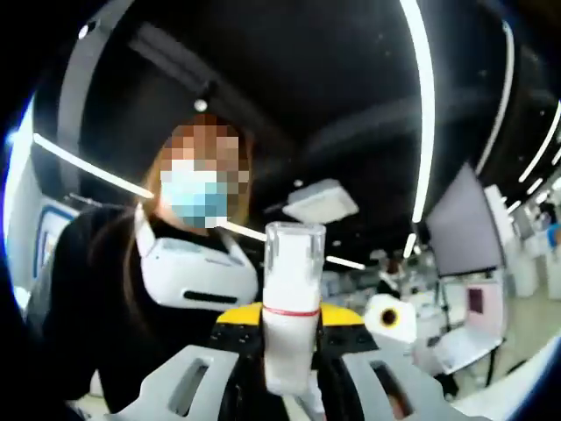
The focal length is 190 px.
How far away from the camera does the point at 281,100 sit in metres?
1.63

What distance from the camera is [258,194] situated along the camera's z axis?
9.518ft

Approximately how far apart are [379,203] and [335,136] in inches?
73.16

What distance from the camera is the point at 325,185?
2503 millimetres

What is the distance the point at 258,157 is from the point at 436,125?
2.47 m

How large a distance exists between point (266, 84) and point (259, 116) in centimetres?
35.8

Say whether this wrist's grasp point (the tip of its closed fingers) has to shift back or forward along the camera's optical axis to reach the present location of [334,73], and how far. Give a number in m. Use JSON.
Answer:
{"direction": "forward", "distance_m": 1.208}

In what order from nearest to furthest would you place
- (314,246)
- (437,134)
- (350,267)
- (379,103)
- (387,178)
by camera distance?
(314,246)
(379,103)
(437,134)
(387,178)
(350,267)

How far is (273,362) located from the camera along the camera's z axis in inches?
3.78

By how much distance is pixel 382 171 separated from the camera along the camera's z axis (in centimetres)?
252.0

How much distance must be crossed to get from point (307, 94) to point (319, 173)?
3.906ft

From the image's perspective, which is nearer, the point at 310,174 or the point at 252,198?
the point at 310,174

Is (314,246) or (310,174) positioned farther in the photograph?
(310,174)

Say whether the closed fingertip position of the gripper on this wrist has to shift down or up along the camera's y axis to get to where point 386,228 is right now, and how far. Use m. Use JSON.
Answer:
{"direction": "down", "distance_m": 0.159}

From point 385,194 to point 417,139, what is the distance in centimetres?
129.8

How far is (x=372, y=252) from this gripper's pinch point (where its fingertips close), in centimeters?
588.7

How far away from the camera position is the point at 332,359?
0.201ft

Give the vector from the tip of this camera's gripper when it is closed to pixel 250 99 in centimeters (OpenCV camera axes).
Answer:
(-41.9, -124.1, 140.0)

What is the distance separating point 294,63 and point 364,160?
62.36 inches

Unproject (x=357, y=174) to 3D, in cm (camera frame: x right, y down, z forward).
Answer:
(97.2, -67.7, 258.7)

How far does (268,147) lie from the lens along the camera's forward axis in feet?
6.83

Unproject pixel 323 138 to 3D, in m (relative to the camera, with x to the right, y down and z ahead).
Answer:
(0.374, -0.972, 2.047)

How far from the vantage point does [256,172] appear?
2468mm

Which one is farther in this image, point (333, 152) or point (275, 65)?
point (333, 152)

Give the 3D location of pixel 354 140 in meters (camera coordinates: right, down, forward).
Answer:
(0.775, -0.973, 2.057)

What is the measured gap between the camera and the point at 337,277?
18.013 ft

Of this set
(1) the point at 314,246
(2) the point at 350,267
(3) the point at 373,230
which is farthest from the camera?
(2) the point at 350,267
